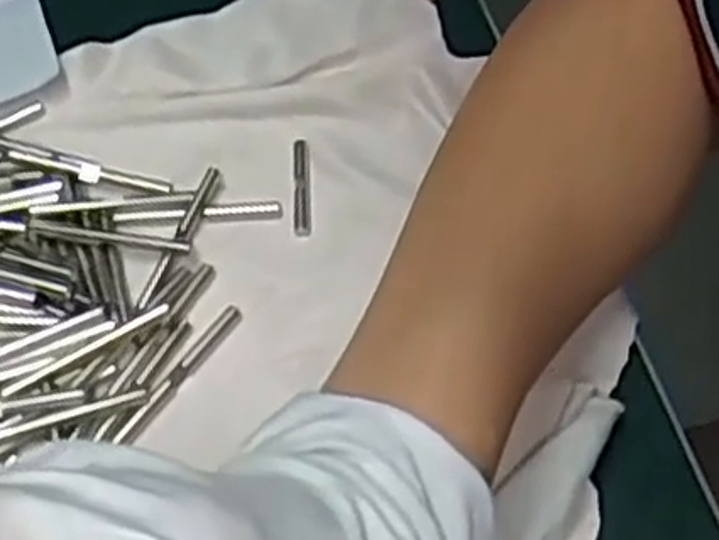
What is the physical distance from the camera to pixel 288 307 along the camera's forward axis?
34.4 cm

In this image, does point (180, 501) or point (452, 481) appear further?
point (452, 481)

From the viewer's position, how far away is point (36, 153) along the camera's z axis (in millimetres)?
369

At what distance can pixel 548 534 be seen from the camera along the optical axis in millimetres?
295

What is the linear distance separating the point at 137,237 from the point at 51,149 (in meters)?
0.048

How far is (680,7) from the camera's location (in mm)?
312

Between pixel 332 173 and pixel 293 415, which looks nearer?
pixel 293 415

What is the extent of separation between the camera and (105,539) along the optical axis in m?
0.186

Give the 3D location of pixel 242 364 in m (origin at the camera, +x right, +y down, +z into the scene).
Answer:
(-0.034, 0.028, 0.334)

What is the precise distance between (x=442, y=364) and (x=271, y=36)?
0.564ft

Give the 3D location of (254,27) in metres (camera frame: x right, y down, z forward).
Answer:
(-0.037, -0.086, 0.398)

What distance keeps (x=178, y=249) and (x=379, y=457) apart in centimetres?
12.7

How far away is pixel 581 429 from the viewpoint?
30.6cm

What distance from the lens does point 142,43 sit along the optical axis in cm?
39.4

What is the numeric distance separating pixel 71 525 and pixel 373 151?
0.203 m

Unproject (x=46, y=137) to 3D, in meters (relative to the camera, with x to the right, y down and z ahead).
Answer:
(-0.104, -0.044, 0.373)

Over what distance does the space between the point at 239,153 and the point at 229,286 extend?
5.0 cm

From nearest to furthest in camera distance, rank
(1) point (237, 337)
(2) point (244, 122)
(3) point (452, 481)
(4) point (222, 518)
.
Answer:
(4) point (222, 518) < (3) point (452, 481) < (1) point (237, 337) < (2) point (244, 122)

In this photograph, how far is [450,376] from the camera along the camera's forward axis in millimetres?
265

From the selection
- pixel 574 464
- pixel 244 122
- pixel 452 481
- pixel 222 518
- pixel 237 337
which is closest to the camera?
pixel 222 518

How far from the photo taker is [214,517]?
194 millimetres

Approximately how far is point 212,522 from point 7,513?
0.034 meters

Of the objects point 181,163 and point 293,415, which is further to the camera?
point 181,163
